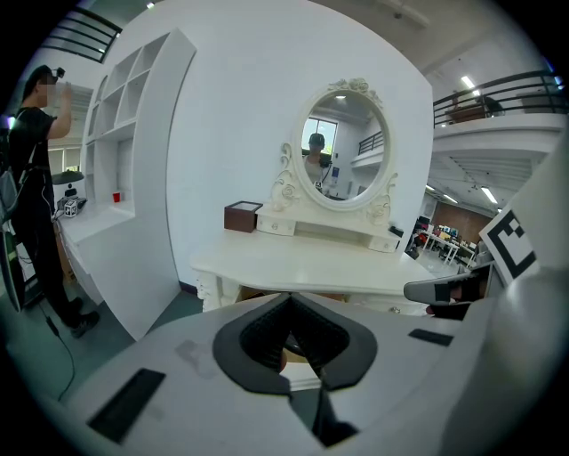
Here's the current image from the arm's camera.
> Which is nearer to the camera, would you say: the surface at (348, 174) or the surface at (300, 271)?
The surface at (300, 271).
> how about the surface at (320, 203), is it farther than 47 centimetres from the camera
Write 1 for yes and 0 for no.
1
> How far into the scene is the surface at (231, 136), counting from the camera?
60.2 centimetres.
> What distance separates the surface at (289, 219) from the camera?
56.3 centimetres.
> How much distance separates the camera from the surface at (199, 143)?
60.9 centimetres.
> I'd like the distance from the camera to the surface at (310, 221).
57.3 centimetres.
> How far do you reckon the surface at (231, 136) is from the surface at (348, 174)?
64.4 centimetres.
